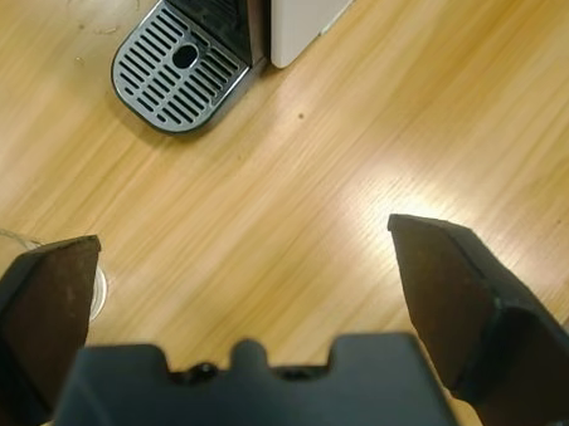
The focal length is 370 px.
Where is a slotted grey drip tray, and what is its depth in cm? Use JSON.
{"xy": [174, 72], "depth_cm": 26.3}
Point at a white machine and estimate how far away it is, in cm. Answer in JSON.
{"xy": [246, 0], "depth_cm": 19.6}
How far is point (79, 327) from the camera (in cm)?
10.5
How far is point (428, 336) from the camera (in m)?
0.099
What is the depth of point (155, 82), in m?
0.263
